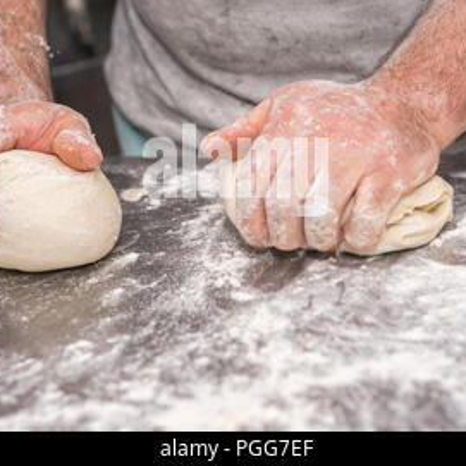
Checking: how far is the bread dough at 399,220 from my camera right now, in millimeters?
Approximately 795 mm
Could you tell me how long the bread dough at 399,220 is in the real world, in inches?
Approximately 5.9 in
